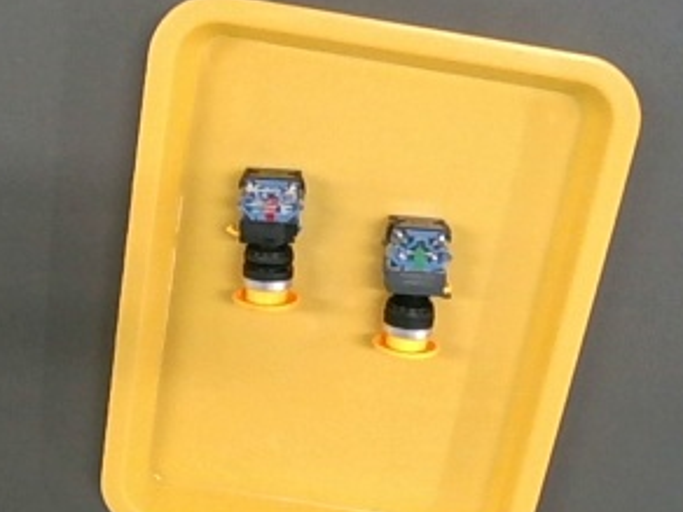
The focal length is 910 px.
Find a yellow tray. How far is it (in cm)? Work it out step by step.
Position in the image: (265, 433)
Opposite edges: (126, 256), (583, 330)
Apparent span = √((583 − 126)² + (330 − 256)²) = 463 px
Physical span ≈ 26.1 cm
Depth = focal length × physical span ÷ apparent span = 910 × 26.1 ÷ 463 = 51.3 cm
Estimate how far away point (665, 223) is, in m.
0.519
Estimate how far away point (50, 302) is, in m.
0.553
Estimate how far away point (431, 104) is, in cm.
50.4
